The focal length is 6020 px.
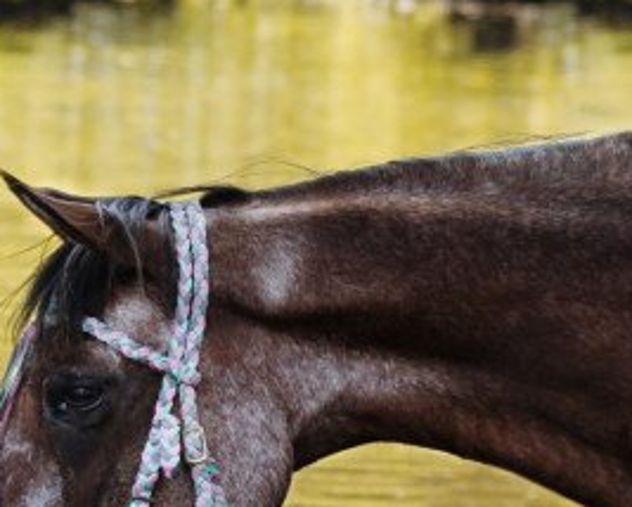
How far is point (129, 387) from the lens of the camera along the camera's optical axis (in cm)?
764

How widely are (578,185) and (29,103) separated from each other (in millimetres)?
36006

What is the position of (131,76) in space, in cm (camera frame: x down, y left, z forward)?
(-145, 152, 4962)

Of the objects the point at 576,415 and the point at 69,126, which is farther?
the point at 69,126

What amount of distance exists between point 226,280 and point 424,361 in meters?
0.37

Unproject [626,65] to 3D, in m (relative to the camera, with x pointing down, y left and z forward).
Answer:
(-1.74, -2.86, 55.57)

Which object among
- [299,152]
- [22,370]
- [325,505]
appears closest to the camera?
[22,370]

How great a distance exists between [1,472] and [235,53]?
48.2 m

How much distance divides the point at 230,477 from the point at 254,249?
31 centimetres

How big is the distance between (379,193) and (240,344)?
1.05ft

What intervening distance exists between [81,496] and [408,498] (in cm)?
1149

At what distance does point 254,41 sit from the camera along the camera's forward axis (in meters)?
59.7

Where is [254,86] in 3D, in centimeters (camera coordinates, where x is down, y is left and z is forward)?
(-131, 48, 4738)

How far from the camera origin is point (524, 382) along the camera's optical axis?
7927 mm

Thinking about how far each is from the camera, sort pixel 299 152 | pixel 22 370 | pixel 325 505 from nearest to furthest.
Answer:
1. pixel 22 370
2. pixel 325 505
3. pixel 299 152

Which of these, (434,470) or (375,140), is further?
(375,140)

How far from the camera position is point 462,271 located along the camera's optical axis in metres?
7.84

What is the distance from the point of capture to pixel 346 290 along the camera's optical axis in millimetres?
7789

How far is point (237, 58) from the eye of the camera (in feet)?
179

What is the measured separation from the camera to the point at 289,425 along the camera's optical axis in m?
7.81

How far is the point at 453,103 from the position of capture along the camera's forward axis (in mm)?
44351

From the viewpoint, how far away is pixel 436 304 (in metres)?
7.86

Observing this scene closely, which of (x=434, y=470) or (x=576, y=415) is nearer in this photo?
(x=576, y=415)
